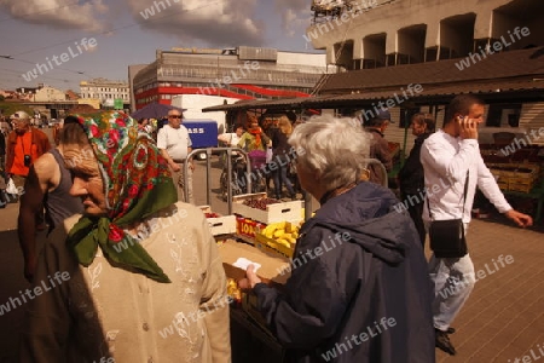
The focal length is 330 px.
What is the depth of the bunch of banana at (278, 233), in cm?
339.3
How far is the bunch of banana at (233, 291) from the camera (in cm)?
276.4
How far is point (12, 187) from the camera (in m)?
6.938
